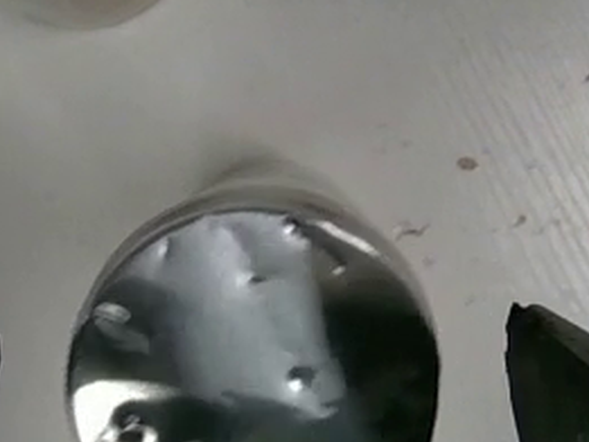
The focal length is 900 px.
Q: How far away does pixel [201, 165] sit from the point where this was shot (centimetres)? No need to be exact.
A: 28cm.
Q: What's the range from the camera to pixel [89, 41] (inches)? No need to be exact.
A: 11in.
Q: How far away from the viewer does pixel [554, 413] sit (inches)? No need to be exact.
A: 5in.
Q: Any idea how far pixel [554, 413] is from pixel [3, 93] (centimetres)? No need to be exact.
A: 21cm.
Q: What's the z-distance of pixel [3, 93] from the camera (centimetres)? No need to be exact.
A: 27cm.
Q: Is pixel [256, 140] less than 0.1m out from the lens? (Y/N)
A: N.
